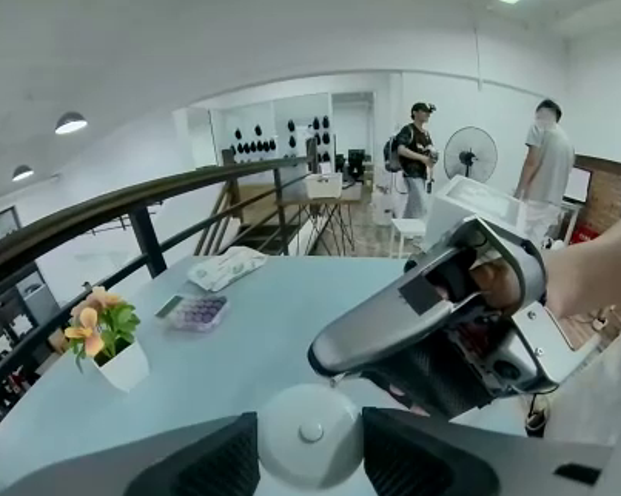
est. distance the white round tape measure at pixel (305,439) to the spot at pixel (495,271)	5.6 inches
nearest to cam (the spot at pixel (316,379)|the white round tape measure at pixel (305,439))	the white round tape measure at pixel (305,439)
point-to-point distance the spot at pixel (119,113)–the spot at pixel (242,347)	197.1 inches
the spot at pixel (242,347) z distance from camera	13.3 inches
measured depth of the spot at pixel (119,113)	126.4 inches
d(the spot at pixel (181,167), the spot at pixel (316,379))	180.1 inches
